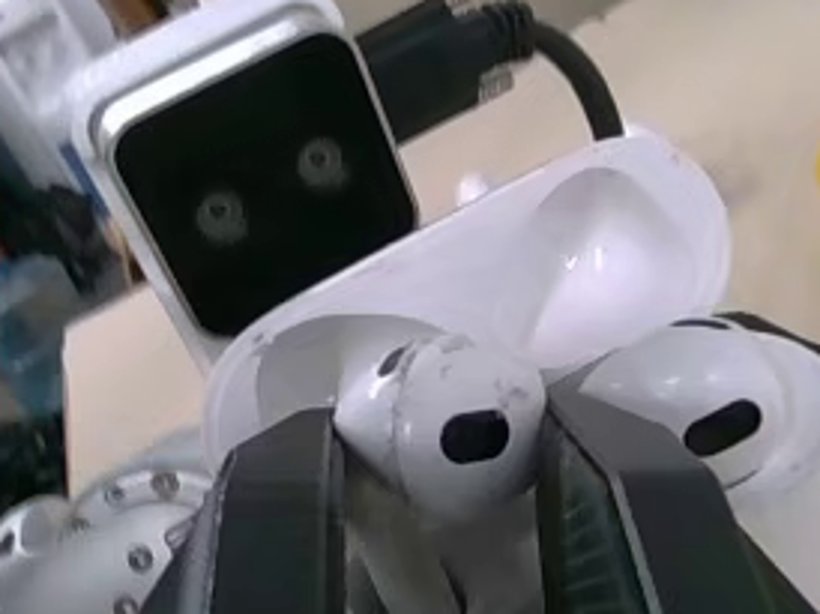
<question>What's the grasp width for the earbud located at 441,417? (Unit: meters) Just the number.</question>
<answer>0.015</answer>
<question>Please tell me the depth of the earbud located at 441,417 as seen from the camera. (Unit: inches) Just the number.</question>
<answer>3.7</answer>
